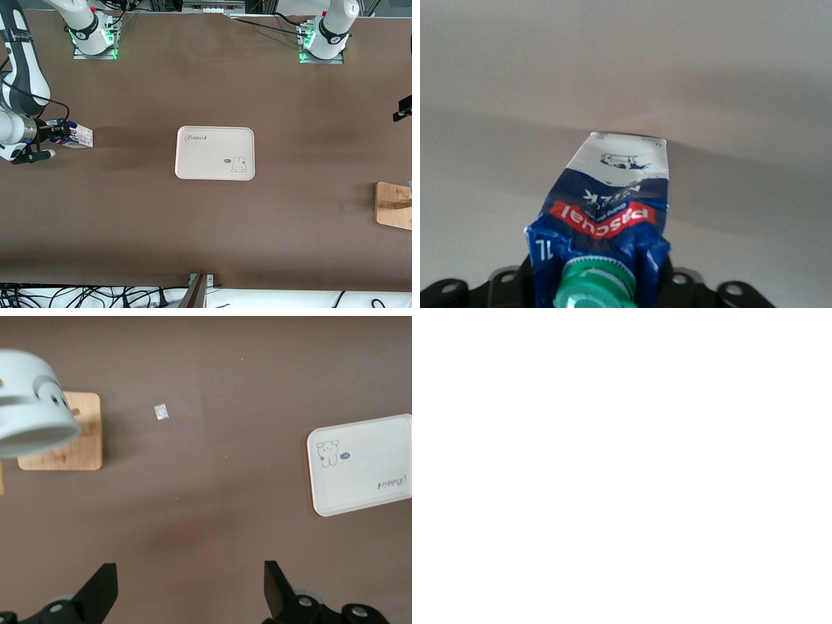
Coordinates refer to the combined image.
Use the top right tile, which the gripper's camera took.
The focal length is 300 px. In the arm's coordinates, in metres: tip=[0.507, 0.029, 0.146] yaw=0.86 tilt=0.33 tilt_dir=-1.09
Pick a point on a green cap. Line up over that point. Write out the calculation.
Green cap: pixel (599, 301)
Spot straight below the gripper: (629, 144)
Gap right in the image ≈ 0.008 m, after correcting for the viewing angle (in raw pixels, the point is left of the landing spot)
Gap up in the image ≈ 0.026 m, after correcting for the viewing angle (in raw pixels, the point is below the landing spot)
Image right, in the arm's axes = (cos(yaw), sin(yaw)) = (cos(0.86), sin(0.86)) = (0.652, 0.758)
Image up, in the arm's axes = (-sin(yaw), cos(yaw)) = (-0.758, 0.652)
Move = gap right × image right + gap up × image up = 0.008 × (0.652, 0.758) + 0.026 × (-0.758, 0.652) = (-0.014, 0.023) m
Target = tip + move = (0.507, 0.029) + (-0.014, 0.023) = (0.493, 0.052) m
Distance to move = √((-0.014)² + 0.023²) = 0.027 m
Lined up before moving (within 0.02 m)? 0.027 ≥ 0.02, so no
